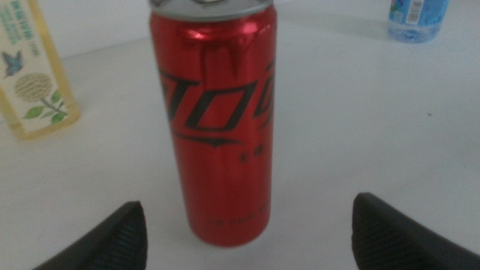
What's the left-right and up-down distance between where the gripper is pointing and the can at (214, 119)?
0.6in to the left, then 0.9in up

would 0.8in of forward travel leave the gripper short of the can at (214, 119)
Yes

Checking alignment with the juice bottle at (31, 71): does the arm go left or right?
Left

vertical offset, wrist-cam image, gripper line to the juice bottle at (31, 71)
0.7in up

